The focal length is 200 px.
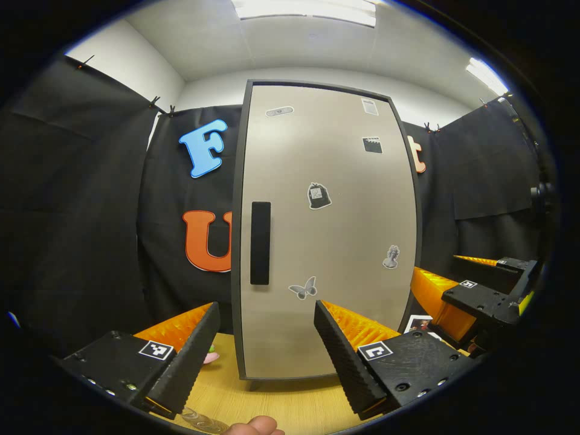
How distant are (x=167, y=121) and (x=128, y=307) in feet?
3.61

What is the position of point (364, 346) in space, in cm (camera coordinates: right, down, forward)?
(3.5, 6.4, 6.3)

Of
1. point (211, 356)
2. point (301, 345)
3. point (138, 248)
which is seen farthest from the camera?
point (138, 248)

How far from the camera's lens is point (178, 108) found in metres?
0.89

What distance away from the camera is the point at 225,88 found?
917 mm

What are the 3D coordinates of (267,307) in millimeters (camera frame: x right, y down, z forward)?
(-34, 162, 276)

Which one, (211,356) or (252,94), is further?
(211,356)

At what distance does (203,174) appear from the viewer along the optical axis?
0.76 metres

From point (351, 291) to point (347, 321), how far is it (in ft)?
0.69

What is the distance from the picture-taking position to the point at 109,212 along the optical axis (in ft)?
1.70

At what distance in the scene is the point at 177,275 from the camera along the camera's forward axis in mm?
670

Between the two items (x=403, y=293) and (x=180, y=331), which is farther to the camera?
(x=403, y=293)

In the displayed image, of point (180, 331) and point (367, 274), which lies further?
point (367, 274)

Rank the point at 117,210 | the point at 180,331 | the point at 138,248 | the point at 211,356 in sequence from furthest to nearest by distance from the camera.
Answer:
the point at 138,248
the point at 117,210
the point at 211,356
the point at 180,331

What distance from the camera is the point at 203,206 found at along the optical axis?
2.405ft

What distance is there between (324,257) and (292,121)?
0.28 metres

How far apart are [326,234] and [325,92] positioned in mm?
340

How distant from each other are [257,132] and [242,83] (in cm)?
105.1

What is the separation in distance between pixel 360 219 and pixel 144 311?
3.229ft

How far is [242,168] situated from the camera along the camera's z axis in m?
0.30

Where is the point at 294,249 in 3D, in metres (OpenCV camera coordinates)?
(0.007, 0.055, 0.288)

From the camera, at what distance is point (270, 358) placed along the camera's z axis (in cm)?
26.8

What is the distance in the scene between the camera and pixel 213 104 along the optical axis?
34.53 inches
